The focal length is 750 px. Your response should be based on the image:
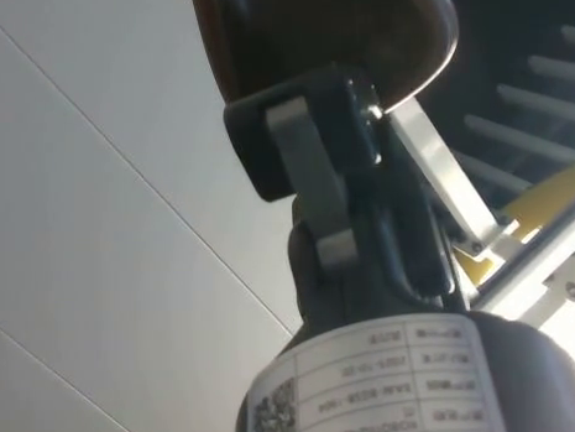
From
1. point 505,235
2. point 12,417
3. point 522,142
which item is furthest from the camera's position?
point 522,142

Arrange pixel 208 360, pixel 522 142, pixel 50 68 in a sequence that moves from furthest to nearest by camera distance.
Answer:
pixel 522 142
pixel 208 360
pixel 50 68

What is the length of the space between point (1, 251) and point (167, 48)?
1.617ft

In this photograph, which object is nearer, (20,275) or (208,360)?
(20,275)

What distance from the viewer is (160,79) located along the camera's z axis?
1.412 meters

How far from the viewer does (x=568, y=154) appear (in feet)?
7.800

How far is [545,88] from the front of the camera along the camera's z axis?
268.5 centimetres

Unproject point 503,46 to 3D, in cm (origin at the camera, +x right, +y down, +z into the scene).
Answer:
(77.7, -61.0, 275.2)

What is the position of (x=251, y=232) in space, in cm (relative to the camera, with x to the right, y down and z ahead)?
(-7.7, 3.4, 160.2)

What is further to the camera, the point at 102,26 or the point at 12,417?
the point at 12,417

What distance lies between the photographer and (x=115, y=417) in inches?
63.75

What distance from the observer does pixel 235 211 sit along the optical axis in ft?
5.147

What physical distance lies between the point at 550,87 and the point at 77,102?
1.851 metres

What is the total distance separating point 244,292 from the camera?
5.414ft

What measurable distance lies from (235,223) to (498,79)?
5.182ft

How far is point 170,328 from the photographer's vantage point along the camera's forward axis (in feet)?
5.254

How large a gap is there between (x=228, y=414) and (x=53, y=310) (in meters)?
0.497

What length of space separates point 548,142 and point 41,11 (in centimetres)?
170.6

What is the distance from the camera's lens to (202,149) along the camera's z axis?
4.898 feet

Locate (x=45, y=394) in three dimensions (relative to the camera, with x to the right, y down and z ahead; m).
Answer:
(-0.496, 0.364, 1.532)

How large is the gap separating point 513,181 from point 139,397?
140.2 cm

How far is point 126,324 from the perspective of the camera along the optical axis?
155.8 cm

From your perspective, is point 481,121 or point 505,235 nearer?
point 505,235
